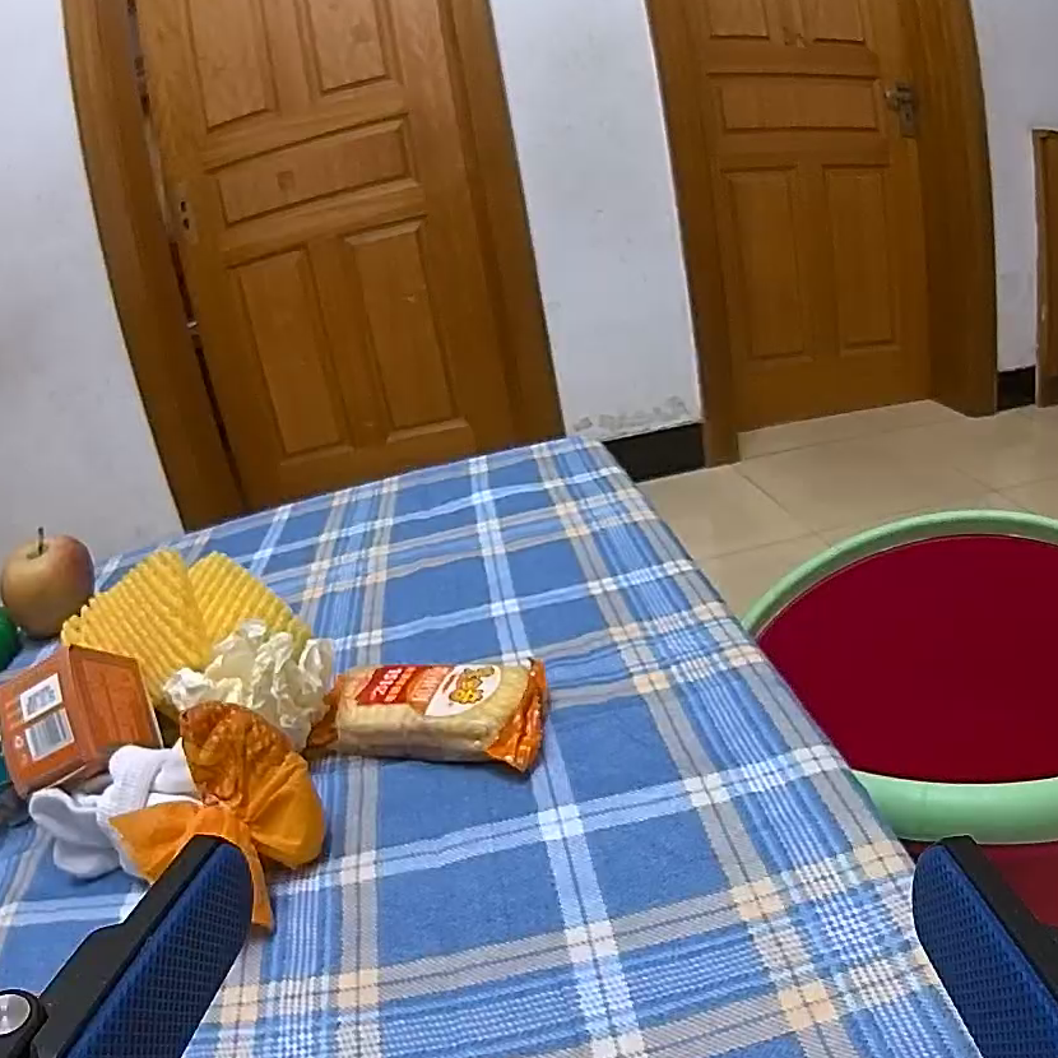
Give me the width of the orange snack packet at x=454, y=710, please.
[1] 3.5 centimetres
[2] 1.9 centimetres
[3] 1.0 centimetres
1
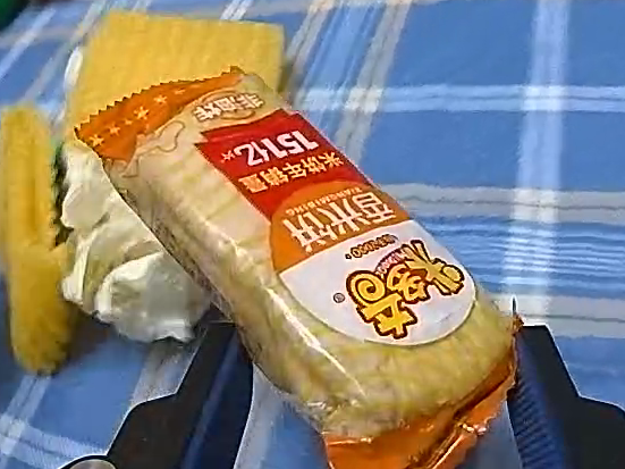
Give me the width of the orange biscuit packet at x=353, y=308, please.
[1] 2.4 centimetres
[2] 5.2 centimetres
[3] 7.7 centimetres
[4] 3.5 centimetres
4
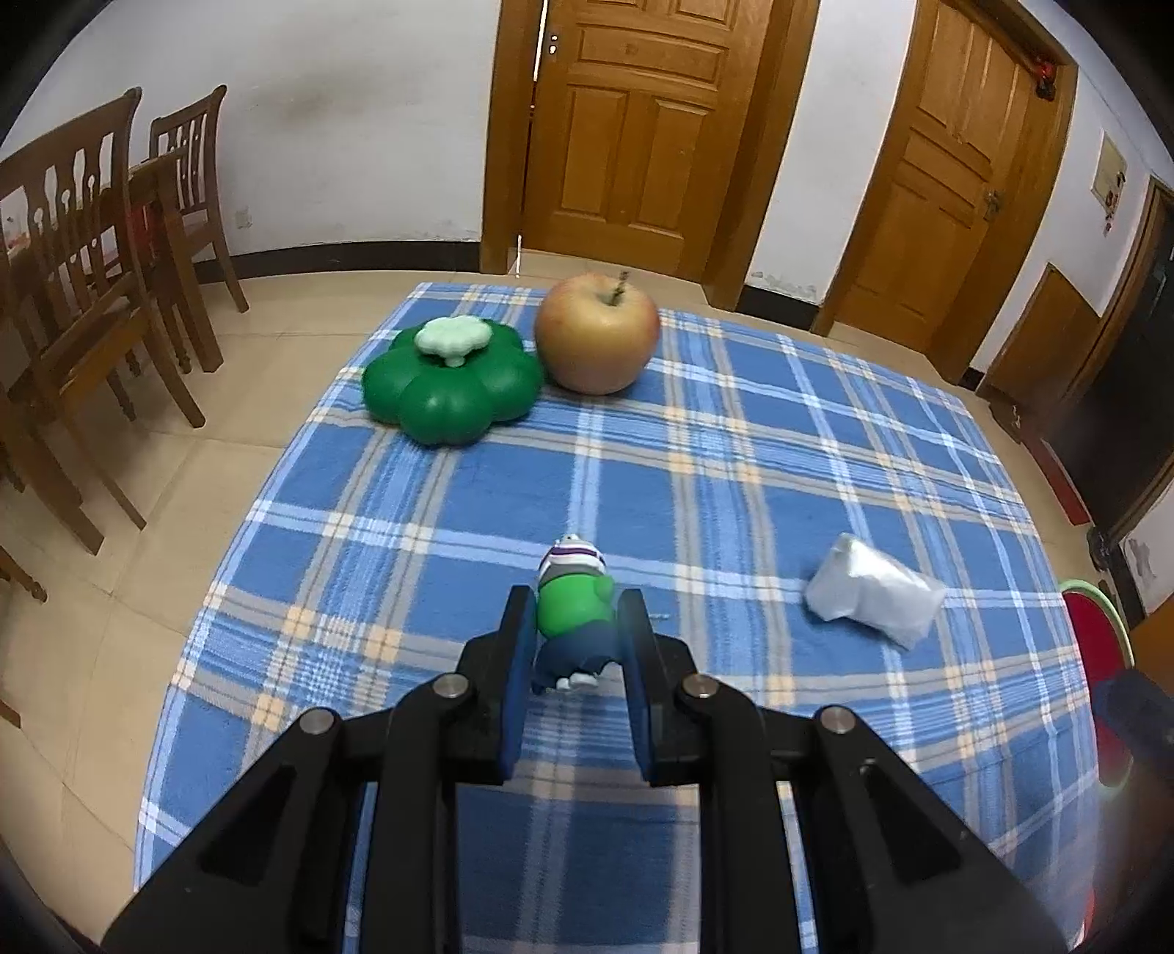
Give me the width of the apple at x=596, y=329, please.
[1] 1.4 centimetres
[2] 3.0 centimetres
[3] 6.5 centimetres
3
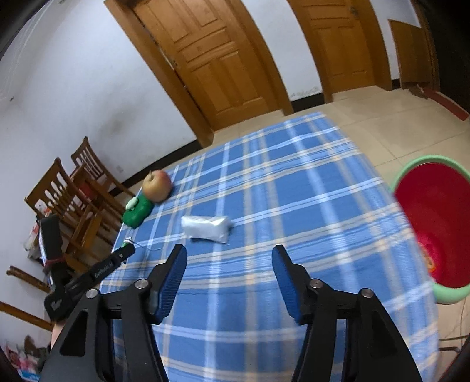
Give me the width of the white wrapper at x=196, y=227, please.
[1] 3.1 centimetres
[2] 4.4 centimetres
1
